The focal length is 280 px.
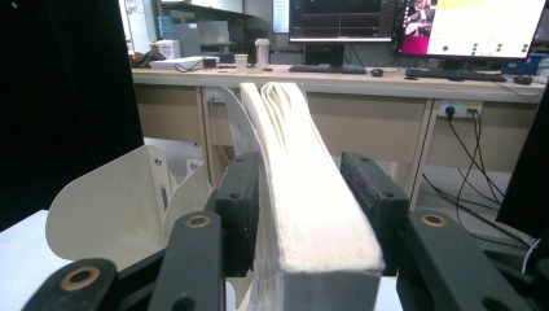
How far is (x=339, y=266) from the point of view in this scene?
64mm

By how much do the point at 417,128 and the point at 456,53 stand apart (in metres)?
0.52

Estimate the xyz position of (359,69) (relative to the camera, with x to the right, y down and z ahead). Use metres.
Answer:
(0.489, -0.500, 1.617)

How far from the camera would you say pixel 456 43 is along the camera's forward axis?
1486mm

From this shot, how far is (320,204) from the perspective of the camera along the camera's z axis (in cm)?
8.1

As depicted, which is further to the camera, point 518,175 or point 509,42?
point 509,42

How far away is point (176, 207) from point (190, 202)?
0.03m

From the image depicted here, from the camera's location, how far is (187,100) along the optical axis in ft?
5.26

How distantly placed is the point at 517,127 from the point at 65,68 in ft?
6.55

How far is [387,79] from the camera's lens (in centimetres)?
136.4

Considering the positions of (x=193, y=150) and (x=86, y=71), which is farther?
(x=193, y=150)

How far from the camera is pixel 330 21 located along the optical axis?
64.86 inches

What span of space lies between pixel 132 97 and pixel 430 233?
4.720ft

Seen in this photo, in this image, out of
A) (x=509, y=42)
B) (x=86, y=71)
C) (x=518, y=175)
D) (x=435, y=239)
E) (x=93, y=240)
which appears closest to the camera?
(x=435, y=239)

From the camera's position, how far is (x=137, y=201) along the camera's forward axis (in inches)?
13.29

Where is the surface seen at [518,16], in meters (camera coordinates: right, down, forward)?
(1.182, -0.677, 1.356)

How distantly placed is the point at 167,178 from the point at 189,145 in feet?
7.58

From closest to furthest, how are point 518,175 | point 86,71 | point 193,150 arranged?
point 518,175 < point 86,71 < point 193,150

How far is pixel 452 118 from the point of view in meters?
1.31

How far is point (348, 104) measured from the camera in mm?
1406

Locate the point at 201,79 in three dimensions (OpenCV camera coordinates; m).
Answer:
(-0.395, -0.415, 1.527)

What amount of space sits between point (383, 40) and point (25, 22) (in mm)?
1715

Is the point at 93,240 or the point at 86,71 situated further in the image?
the point at 86,71
